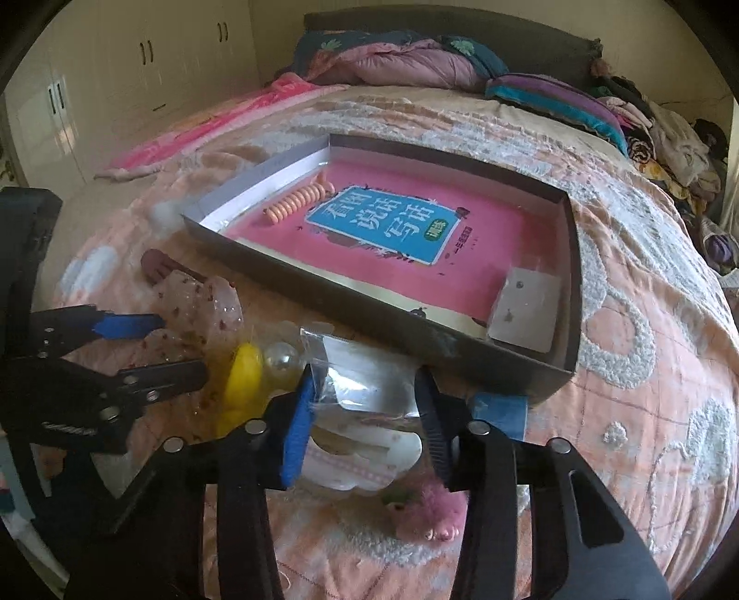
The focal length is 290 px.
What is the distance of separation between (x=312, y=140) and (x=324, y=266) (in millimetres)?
210

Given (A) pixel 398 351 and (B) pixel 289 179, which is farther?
(B) pixel 289 179

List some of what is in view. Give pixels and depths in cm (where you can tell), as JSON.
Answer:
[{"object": "pink book", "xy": [393, 231], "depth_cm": 22.5}, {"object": "shallow grey box", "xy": [407, 323], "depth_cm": 13.2}, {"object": "clear packet", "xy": [370, 383]}, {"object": "small card packet", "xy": [527, 309], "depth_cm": 15.4}]

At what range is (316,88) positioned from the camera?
0.897 m

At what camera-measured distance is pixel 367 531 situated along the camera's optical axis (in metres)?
0.102

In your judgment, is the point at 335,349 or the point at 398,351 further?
the point at 398,351

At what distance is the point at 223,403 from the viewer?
11.8 cm

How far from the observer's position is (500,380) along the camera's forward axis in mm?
125

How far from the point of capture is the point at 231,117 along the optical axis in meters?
0.611

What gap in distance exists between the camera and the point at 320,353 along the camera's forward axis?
127 millimetres

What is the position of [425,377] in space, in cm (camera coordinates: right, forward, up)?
(2.3, 10.9, -3.0)

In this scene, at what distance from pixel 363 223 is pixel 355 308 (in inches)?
4.42

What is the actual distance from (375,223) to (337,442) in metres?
0.176

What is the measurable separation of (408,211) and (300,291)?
5.20 inches

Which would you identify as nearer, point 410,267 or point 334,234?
point 410,267

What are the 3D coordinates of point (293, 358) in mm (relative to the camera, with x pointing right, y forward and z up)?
(-36, 135, -27)

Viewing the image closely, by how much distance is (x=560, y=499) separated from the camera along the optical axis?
44 millimetres

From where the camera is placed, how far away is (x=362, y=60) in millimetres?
895
